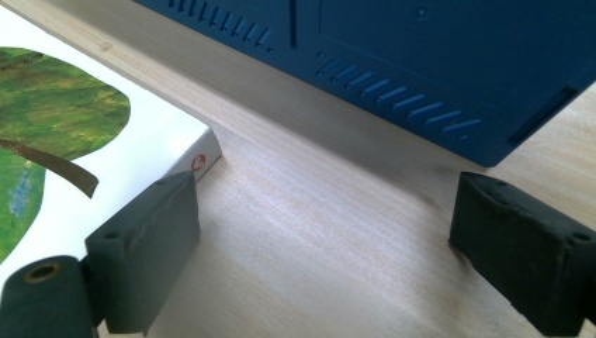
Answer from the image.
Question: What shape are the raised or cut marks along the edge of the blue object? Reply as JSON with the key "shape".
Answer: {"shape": "short slanted bars"}

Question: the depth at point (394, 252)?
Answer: Roughly 9.8 centimetres

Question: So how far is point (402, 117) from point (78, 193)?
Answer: Roughly 11.1 centimetres

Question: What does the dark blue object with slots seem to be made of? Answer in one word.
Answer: Plastic

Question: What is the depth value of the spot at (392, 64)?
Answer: Roughly 10.0 centimetres

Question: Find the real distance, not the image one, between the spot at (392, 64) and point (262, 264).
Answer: Roughly 7.7 centimetres

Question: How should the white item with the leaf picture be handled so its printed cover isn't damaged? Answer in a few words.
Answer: Grip it gently by the edges.

